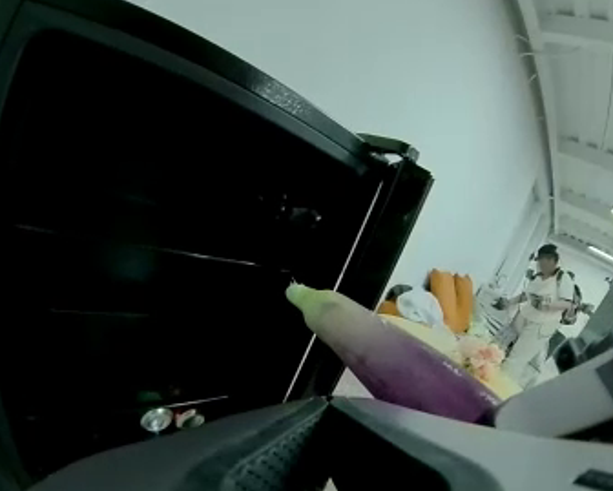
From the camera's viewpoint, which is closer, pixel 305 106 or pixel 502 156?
pixel 305 106

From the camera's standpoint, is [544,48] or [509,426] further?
[544,48]

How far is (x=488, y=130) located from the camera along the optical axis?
5.569ft

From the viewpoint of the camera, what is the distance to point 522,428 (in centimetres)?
7.8

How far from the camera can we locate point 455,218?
6.242 ft

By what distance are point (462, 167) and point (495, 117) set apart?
1.802 ft

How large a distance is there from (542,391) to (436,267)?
2.176 metres

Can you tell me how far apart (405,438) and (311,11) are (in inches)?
41.61

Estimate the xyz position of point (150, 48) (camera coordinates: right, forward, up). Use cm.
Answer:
(-10.8, 15.6, 13.5)

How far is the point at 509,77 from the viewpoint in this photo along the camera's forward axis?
162.3 cm

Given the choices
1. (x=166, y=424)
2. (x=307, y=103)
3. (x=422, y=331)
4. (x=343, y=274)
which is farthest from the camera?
(x=422, y=331)

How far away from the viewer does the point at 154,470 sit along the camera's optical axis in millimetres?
54

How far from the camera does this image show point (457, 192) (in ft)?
5.780

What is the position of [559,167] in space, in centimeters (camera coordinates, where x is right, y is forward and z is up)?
(352.7, 295.5, 117.9)

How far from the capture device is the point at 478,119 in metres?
1.567

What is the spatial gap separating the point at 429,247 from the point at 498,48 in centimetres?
150.1

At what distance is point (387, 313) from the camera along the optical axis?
166.0 centimetres

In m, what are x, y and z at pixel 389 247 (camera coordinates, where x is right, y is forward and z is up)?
(0.093, 0.300, -0.001)

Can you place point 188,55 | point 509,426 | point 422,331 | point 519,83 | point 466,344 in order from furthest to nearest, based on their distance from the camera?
1. point 519,83
2. point 422,331
3. point 466,344
4. point 188,55
5. point 509,426

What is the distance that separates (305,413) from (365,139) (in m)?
0.281

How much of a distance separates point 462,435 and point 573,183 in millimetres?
5128

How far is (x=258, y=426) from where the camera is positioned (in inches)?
3.17

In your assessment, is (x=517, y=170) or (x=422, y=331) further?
(x=517, y=170)
